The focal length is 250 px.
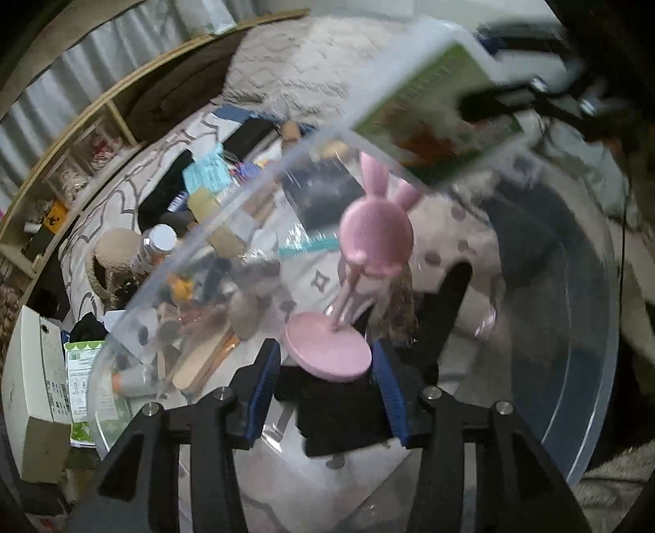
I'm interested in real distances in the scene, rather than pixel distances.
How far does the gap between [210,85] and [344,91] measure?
0.62 meters

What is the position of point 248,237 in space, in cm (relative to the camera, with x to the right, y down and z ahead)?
(-11.5, -6.5, 36.5)

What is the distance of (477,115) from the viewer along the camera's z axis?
0.09 meters

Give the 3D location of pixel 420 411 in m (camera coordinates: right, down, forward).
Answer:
(0.032, 0.044, 0.072)

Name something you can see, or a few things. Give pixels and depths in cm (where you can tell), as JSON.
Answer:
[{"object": "pink bunny-shaped stand", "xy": [371, 246], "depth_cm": 20.2}, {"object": "clear plastic storage bin", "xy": [573, 328]}]

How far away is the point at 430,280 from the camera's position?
1.020 feet

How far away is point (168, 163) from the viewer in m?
0.56

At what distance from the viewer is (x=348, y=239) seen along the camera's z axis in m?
0.20

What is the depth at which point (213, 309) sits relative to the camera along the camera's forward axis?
31.3 cm

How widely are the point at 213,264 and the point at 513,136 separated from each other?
361 millimetres

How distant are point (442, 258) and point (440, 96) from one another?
0.27m

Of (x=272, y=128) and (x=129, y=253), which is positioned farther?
(x=272, y=128)

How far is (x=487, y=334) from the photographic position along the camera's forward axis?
275mm

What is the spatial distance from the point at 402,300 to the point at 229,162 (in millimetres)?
475

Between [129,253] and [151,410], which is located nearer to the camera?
[151,410]

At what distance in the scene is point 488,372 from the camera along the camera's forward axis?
0.25 m

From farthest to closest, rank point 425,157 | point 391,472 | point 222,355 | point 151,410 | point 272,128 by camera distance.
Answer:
point 272,128, point 222,355, point 391,472, point 425,157, point 151,410

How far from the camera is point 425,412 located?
71 mm
